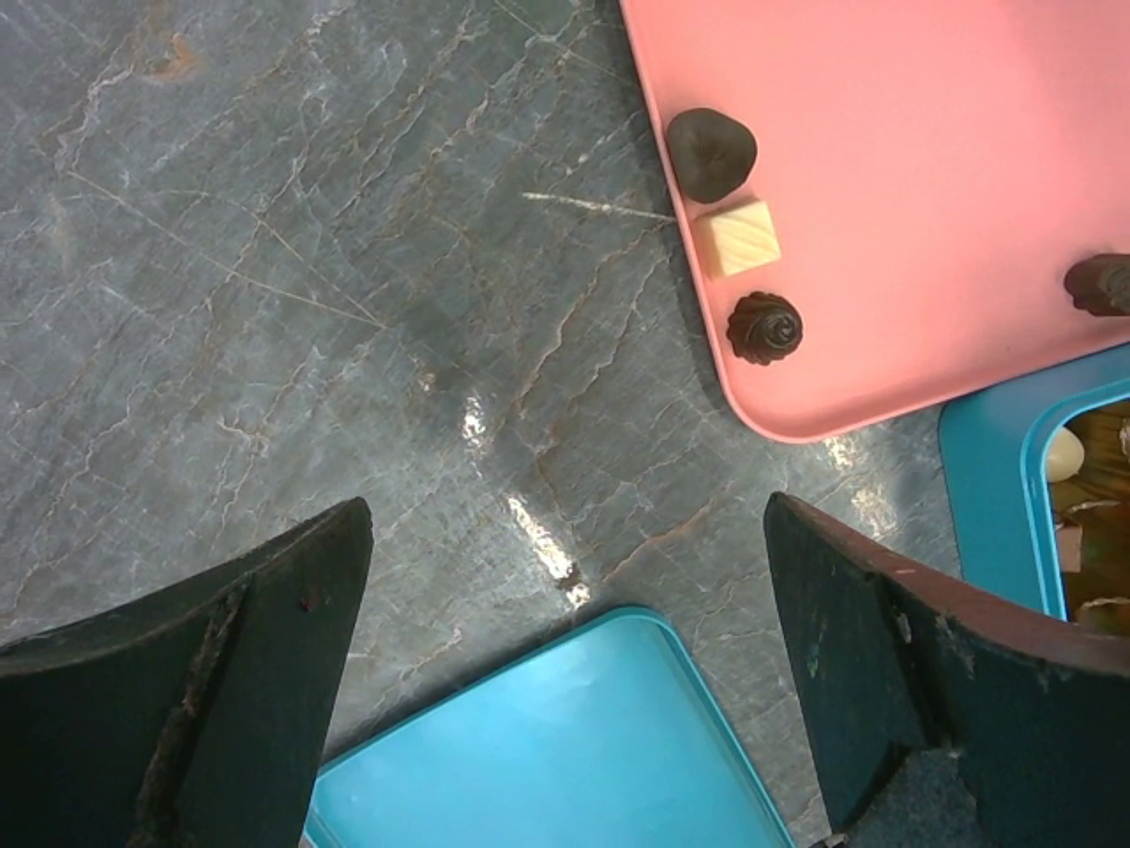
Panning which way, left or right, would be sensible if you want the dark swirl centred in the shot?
right
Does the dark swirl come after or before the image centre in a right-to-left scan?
before
